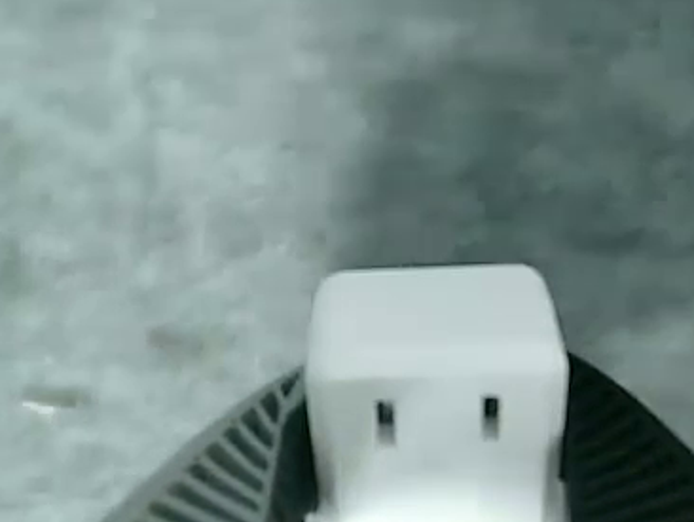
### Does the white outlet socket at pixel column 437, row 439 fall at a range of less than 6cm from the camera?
No

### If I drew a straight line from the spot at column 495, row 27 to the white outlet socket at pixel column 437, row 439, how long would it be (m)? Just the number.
0.051

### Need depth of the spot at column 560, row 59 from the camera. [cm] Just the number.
10.3

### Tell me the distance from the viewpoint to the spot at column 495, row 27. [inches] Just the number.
4.0

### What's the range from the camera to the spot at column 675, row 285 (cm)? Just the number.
11.9

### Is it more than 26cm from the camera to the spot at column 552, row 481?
No

